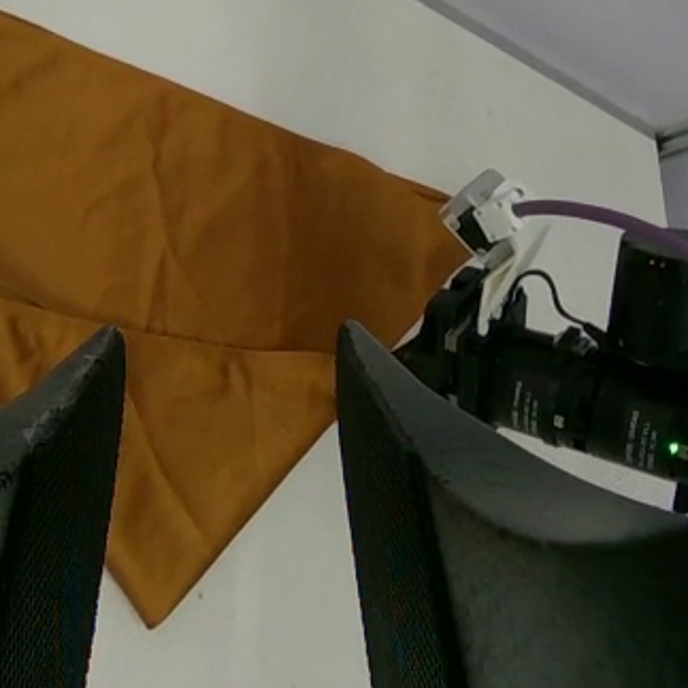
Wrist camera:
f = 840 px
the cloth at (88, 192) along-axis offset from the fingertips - 0.249 m
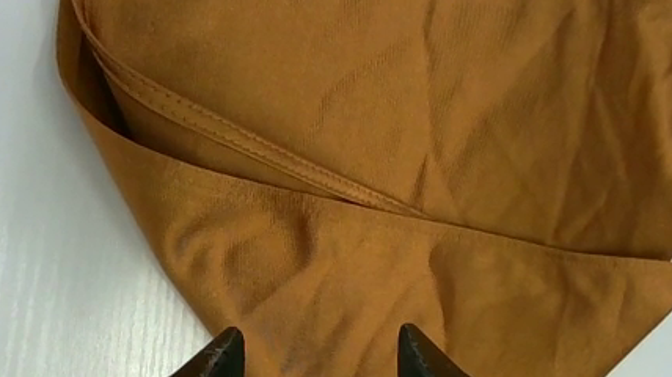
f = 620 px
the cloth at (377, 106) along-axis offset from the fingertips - 0.127 m
